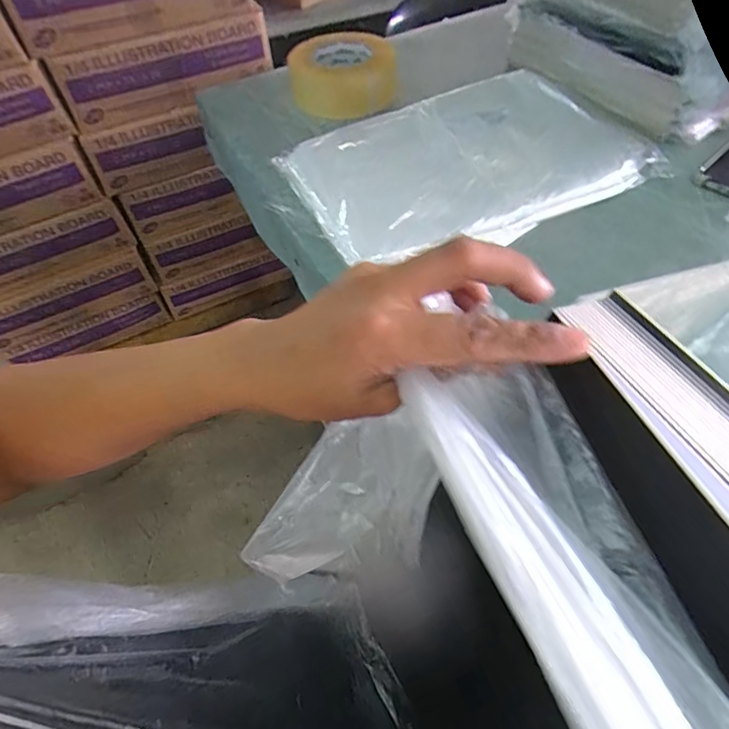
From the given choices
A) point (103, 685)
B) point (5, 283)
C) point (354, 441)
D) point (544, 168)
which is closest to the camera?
point (103, 685)

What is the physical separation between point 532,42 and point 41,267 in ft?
3.709

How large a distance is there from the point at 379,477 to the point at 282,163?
1.287ft

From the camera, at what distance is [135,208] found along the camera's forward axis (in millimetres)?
1203

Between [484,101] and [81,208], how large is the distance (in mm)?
940

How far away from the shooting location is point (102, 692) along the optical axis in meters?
0.209

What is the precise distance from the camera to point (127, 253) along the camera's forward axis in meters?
1.273

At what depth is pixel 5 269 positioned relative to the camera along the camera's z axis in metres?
1.127

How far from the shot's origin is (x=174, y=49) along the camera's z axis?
1.194 meters

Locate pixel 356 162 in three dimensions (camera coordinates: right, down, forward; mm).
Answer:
(-9, -227, 553)

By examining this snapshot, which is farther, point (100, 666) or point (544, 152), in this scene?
point (544, 152)

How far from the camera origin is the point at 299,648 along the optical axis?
0.344 metres

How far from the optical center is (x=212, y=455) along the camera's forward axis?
1.313m

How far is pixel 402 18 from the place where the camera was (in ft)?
3.835

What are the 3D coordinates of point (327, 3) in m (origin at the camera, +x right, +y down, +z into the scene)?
(-0.110, -1.082, 1.473)

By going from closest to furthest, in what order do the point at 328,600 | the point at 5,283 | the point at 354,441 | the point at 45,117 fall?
1. the point at 354,441
2. the point at 328,600
3. the point at 45,117
4. the point at 5,283

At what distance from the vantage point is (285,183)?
1.780ft

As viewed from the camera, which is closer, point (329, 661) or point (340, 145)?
point (329, 661)

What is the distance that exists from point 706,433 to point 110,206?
1.256 metres

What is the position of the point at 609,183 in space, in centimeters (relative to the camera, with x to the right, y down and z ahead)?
(26.0, -19.2, 52.3)

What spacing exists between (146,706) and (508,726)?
1.027 ft

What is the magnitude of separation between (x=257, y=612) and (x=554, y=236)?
42.6 cm
